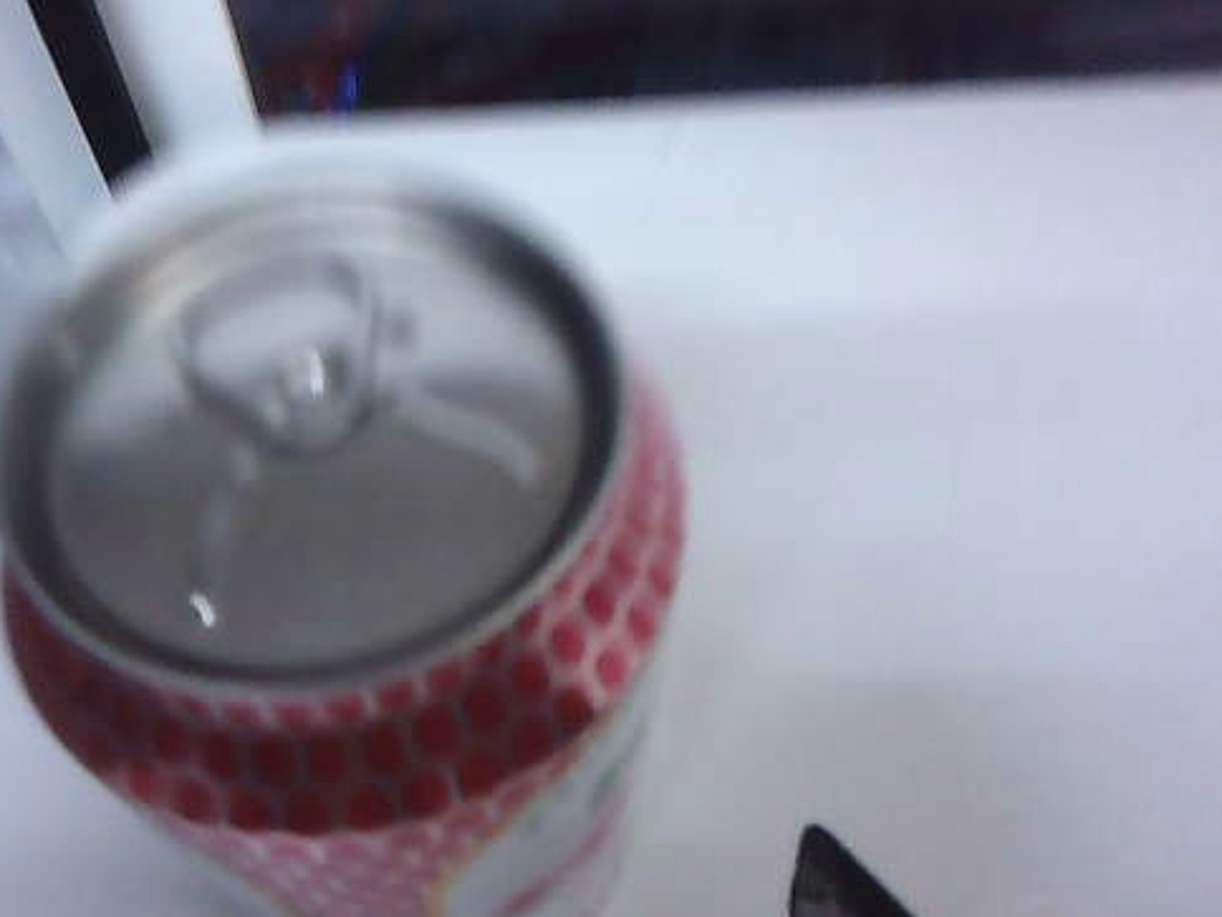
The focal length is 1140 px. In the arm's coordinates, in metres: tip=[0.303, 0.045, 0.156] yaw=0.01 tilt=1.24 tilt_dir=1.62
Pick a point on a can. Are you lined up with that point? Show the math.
Can: pixel (334, 602)
Where the gripper would land if lowered straight down: (338, 842)
Error right in the picture ≈ 0.001 m
Error up in the picture ≈ 0.013 m
Picture right, in the arm's axes = (cos(yaw), sin(yaw)) = (cos(0.01), sin(0.01)) = (1.000, 0.010)
Picture up, in the arm's axes = (-sin(yaw), cos(yaw)) = (-0.010, 1.000)
Move = error right * picture right + error up * picture up = 0.001 * (1.000, 0.010) + 0.013 * (-0.010, 1.000) = (0.001, 0.013) m
Target = tip + move = (0.303, 0.045) + (0.001, 0.013) = (0.304, 0.058) m
Distance to move = sqrt(0.001^2 + 0.013^2) = 0.013 m
Lined up (within 0.02 m)? 0.013 < 0.02, so yes
